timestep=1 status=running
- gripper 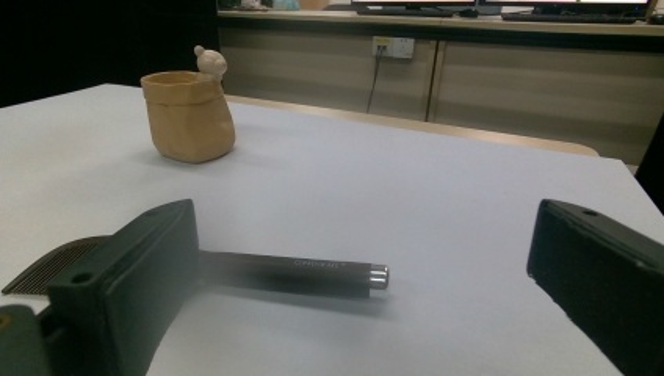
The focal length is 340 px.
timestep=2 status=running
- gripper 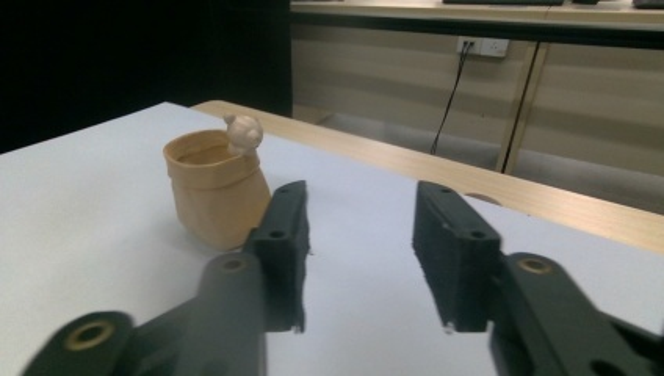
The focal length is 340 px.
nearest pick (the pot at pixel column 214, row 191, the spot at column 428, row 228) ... The spot at column 428, row 228.
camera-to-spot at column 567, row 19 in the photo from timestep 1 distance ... 1263 mm.
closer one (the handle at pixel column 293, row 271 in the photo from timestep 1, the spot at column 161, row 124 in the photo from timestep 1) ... The handle at pixel column 293, row 271 in the photo from timestep 1.
